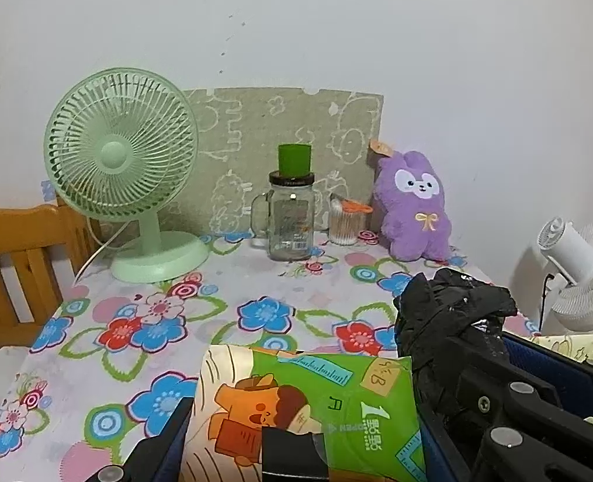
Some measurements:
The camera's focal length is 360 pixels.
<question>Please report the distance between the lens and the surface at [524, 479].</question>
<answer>41 mm.</answer>
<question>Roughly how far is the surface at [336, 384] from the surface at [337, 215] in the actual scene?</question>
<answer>roughly 556 mm</answer>
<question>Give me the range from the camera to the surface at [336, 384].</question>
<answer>I'd say 102 mm.</answer>
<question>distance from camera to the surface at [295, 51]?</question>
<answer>Looks like 597 mm.</answer>
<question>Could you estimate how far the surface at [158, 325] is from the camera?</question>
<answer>Roughly 423 mm from the viewpoint.</answer>
